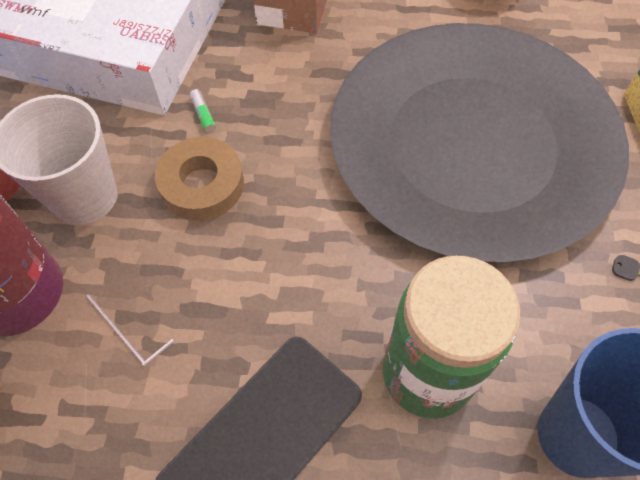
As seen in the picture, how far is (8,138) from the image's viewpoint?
1.548 feet

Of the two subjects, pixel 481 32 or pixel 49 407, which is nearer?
pixel 49 407

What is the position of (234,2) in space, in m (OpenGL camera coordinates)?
(-0.087, 0.242, -0.642)

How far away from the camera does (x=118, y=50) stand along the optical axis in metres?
0.54

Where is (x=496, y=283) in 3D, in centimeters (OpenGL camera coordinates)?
(9.8, -2.4, -35.0)

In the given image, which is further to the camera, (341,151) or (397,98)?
(397,98)

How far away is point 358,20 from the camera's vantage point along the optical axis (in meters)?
0.63

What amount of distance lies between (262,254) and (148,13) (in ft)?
0.79

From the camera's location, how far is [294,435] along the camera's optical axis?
1.417 ft

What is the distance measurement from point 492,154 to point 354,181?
128 mm

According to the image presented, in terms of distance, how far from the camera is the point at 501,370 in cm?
46.1

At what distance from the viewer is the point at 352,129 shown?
546 millimetres

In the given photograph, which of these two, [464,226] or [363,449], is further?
[464,226]

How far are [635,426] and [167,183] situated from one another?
38.7 cm

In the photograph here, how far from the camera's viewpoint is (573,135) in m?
0.55

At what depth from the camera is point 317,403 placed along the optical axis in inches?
17.41

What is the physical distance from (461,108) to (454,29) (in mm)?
84
